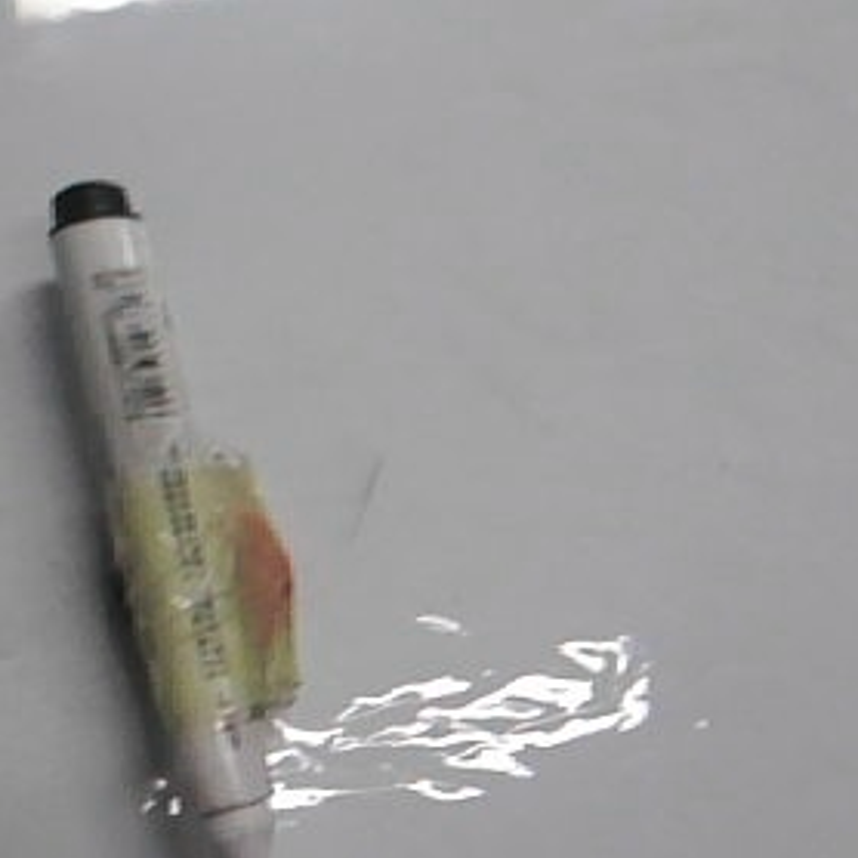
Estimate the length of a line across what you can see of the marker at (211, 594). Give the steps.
Physical size: about 10.9 cm
Edges: (108, 182), (272, 838)
Size in pixels = sqrt((272 - 108)^2 + (838 - 182)^2) = 676 px
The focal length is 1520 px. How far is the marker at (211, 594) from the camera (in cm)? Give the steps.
Distance from the camera = focal length * physical size / size in pixels = 1520 * 10.9 / 676 = 24.5 cm
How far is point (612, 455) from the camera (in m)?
0.29
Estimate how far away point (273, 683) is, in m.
0.26
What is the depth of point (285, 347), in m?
0.27
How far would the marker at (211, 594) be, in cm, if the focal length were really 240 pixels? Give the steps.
Distance from the camera = focal length * physical size / size in pixels = 240 * 10.9 / 676 = 3.9 cm
